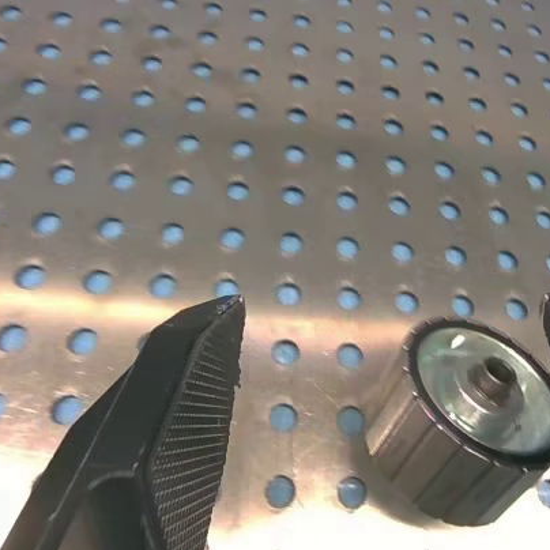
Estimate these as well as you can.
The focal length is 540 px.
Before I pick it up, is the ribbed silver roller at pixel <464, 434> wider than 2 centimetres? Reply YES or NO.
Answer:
YES
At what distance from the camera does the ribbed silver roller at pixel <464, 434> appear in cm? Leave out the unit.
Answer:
9.6
